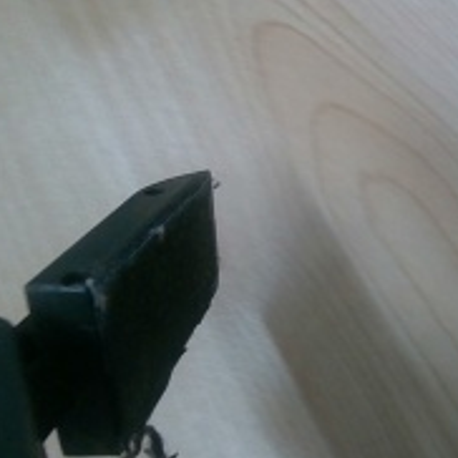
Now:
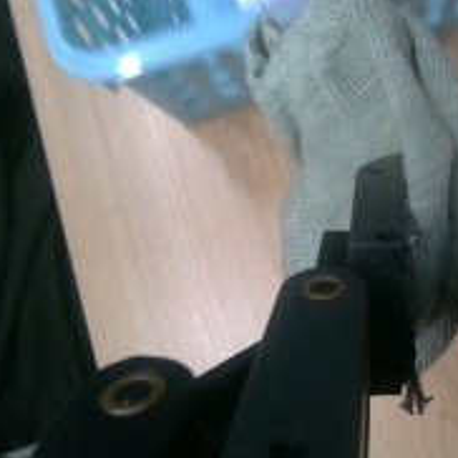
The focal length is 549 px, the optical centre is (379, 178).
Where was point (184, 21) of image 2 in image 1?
out of view
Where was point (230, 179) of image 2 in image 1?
out of view
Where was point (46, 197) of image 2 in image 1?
out of view
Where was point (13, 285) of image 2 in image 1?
out of view
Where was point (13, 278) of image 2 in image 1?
out of view
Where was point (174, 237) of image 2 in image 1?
out of view
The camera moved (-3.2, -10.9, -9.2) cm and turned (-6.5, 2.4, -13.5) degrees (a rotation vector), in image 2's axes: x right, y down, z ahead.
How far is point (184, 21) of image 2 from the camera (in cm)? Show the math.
Same point in image 1: out of view, so can't triangulate
Depth ≈ 25.5 cm
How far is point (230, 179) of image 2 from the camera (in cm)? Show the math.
Same point in image 1: out of view, so can't triangulate
Depth ≈ 23.9 cm
